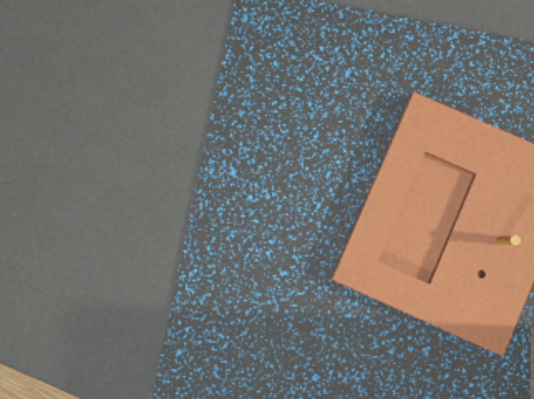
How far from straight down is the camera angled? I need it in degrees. About 5°.
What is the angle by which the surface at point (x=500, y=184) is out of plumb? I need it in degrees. About 90°.
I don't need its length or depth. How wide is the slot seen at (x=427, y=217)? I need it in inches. About 1 inch.
